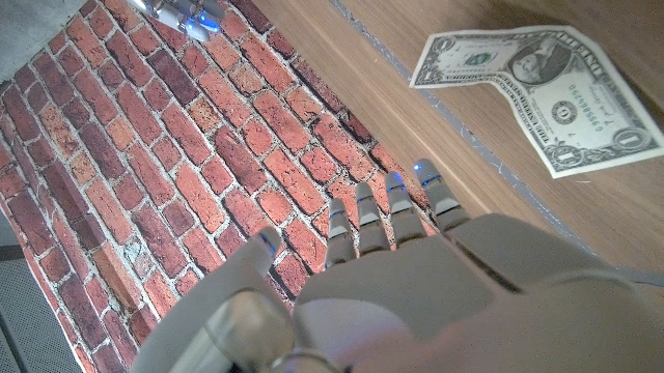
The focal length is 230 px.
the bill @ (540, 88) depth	16.3 cm
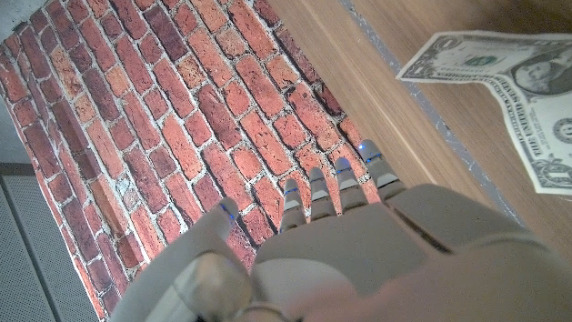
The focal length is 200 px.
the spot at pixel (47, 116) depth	62.7 cm
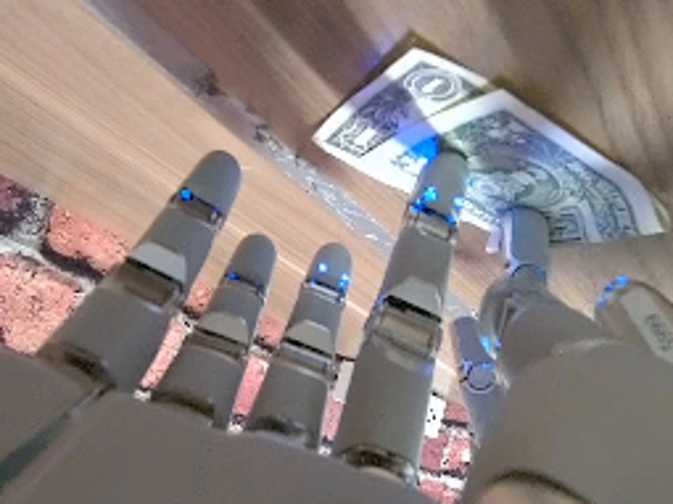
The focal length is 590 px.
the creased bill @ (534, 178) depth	15.7 cm
